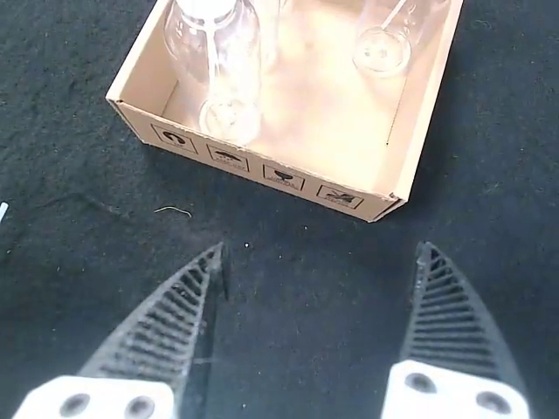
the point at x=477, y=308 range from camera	0.094 m
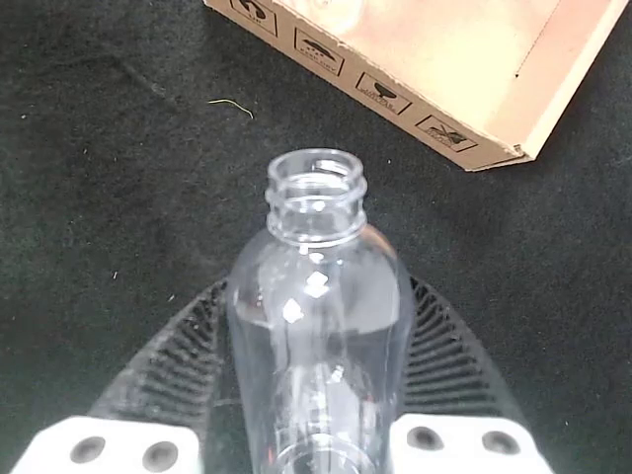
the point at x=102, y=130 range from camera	0.212 m
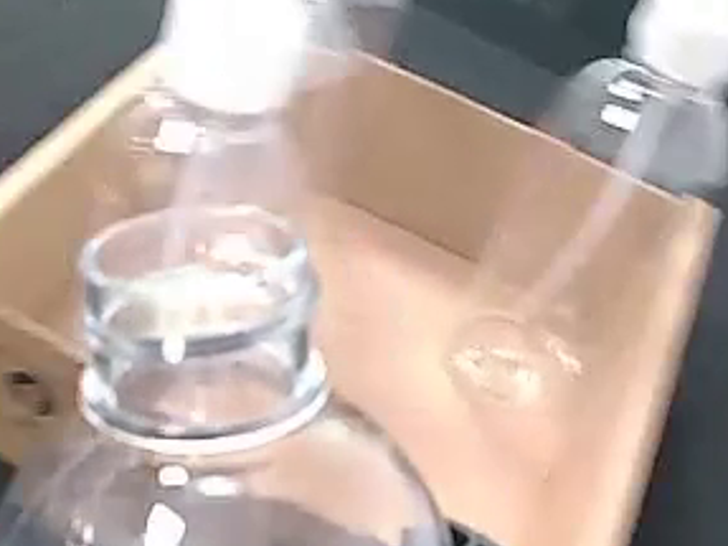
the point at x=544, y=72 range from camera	0.482 m
